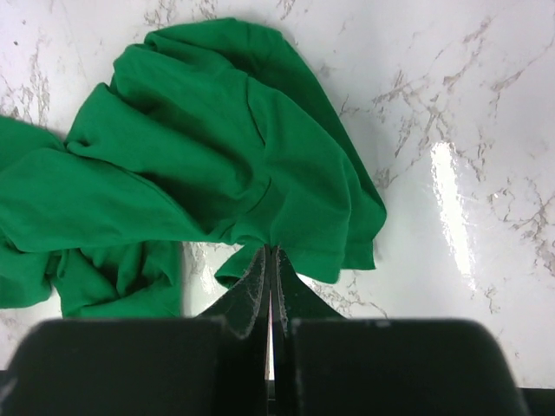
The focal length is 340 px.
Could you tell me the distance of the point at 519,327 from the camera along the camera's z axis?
222mm

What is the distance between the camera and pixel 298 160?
21.8 cm

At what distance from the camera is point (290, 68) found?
0.738ft

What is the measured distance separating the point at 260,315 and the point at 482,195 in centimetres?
19.2

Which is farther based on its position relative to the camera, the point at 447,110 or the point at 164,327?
the point at 447,110

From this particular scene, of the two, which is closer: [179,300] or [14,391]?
[14,391]

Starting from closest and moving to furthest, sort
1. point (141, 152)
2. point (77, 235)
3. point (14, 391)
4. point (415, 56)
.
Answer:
1. point (14, 391)
2. point (415, 56)
3. point (141, 152)
4. point (77, 235)

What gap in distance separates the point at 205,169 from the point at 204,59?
75 mm

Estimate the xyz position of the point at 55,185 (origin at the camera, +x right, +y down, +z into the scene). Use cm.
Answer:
(-18.9, -2.0, 28.8)

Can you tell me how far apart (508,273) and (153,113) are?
27.1 centimetres

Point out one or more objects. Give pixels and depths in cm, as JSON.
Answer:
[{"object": "green t-shirt", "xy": [199, 147], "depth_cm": 24.2}]

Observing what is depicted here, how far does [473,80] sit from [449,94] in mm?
15

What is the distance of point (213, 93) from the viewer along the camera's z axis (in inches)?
8.77

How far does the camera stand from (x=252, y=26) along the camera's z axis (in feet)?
0.739

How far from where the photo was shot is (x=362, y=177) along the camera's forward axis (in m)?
0.225

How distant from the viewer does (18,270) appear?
338 mm

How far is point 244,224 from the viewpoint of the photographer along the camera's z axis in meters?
0.247

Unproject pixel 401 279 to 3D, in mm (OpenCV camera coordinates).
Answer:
(90, 51, 242)
